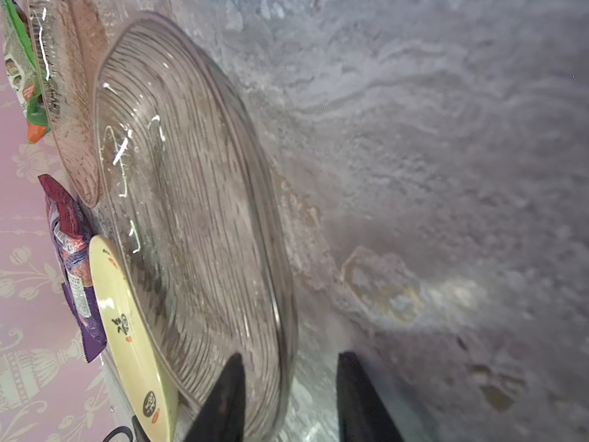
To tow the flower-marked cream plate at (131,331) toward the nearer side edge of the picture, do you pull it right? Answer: No
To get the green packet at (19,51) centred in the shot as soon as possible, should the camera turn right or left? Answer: Left
